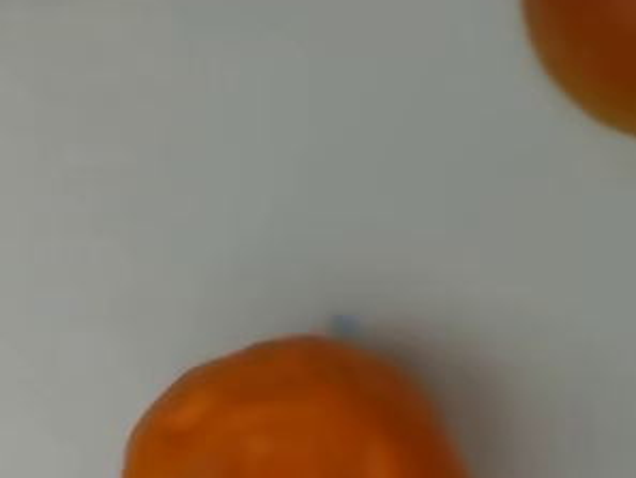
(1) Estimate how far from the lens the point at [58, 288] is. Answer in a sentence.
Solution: In camera coordinates, the point at [58, 288] has a depth of 320 mm.
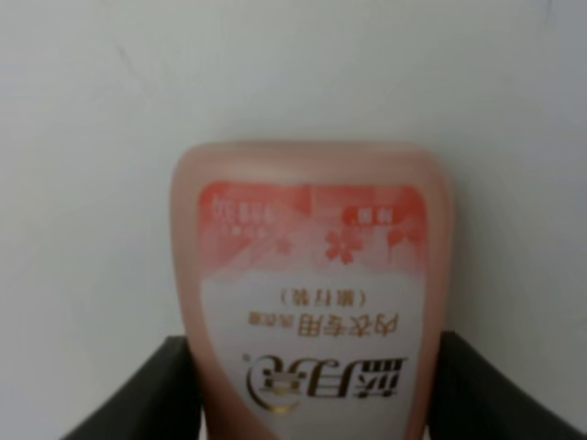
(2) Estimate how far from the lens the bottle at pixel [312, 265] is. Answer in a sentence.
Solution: In camera coordinates, the bottle at pixel [312, 265] has a depth of 103 mm.
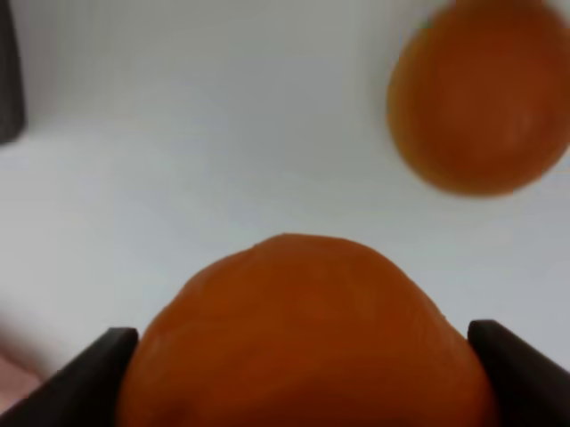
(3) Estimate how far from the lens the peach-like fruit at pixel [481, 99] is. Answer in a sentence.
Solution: In camera coordinates, the peach-like fruit at pixel [481, 99] has a depth of 180 mm.
